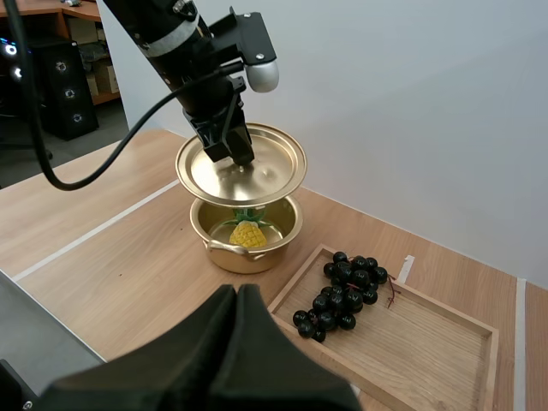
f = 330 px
### Now find how far the tray at (x=427, y=346) is from the pineapple at (x=248, y=232). (Unit: millimeters) A rough figure will do.
276 millimeters

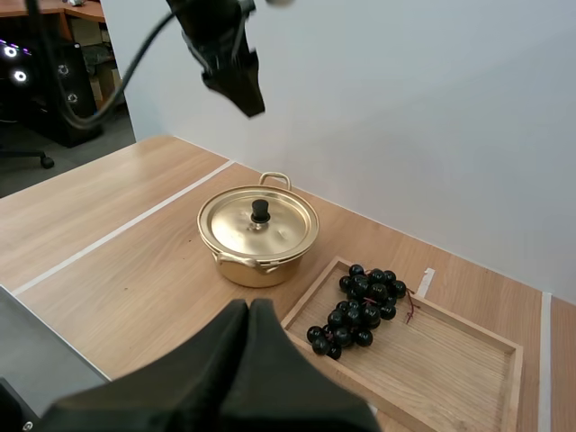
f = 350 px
### Now find how far the spot at pixel (x=94, y=63) is from the pot at (x=259, y=232). (Unit: millimeters) A rough figure will do.
2441 millimeters

